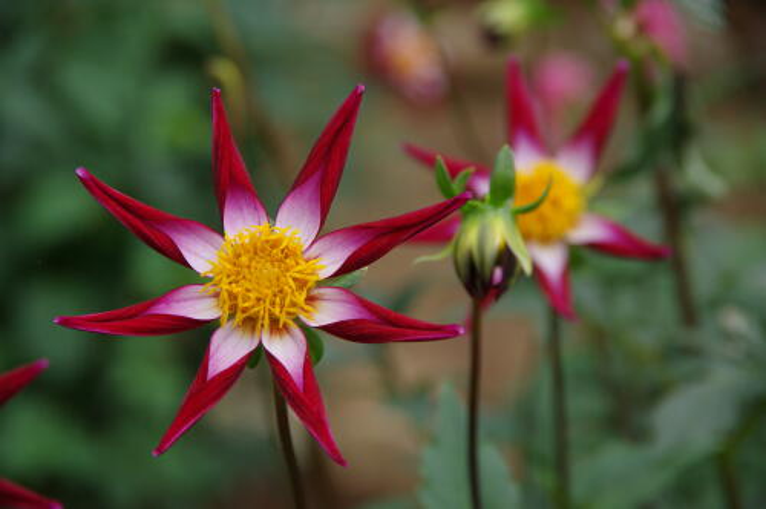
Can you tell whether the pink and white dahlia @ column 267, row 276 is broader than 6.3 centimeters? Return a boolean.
True
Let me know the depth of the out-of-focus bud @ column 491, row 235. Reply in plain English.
Roughly 32 centimeters.
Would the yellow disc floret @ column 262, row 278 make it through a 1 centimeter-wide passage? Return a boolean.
False
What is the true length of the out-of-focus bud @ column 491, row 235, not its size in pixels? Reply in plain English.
4 centimeters or so.
